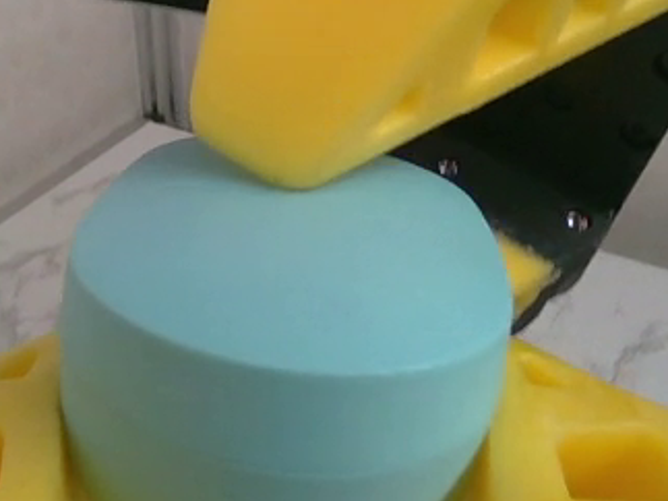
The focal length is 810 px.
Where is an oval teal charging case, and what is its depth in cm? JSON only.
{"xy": [282, 375], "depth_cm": 5.6}
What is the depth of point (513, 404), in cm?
6.9
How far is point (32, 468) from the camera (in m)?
0.06
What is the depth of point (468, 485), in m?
0.07
